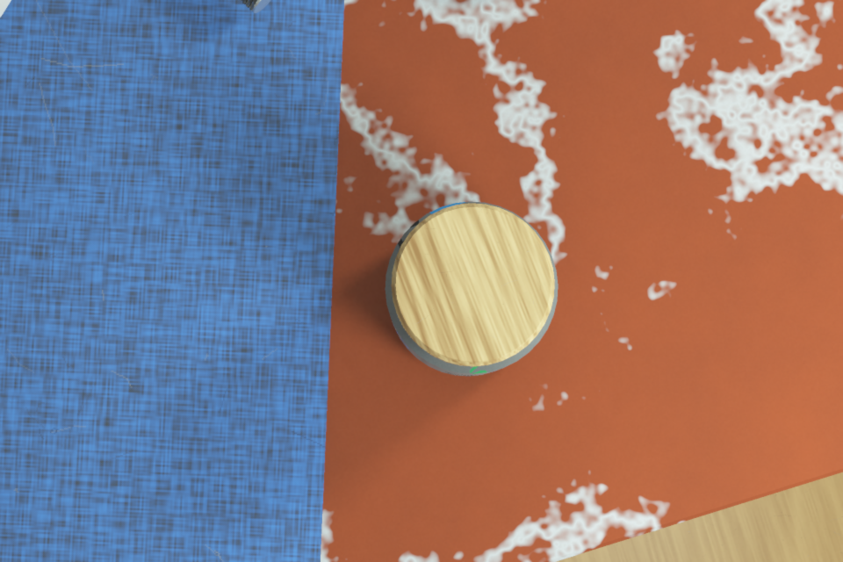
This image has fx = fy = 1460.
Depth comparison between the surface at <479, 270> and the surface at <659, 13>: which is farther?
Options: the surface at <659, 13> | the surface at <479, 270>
the surface at <659, 13>

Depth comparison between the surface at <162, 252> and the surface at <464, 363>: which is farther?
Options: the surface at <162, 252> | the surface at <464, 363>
the surface at <162, 252>

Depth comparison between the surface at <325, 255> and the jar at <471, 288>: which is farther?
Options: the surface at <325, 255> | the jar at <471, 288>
the surface at <325, 255>

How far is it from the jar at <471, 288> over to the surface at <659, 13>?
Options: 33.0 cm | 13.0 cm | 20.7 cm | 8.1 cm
20.7 cm

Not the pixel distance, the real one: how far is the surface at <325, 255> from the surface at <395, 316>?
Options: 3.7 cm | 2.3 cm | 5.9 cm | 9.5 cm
9.5 cm

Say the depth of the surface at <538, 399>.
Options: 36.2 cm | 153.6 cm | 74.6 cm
74.6 cm

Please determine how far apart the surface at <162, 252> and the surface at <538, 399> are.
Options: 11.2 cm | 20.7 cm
20.7 cm

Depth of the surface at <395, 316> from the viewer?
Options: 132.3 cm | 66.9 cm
66.9 cm

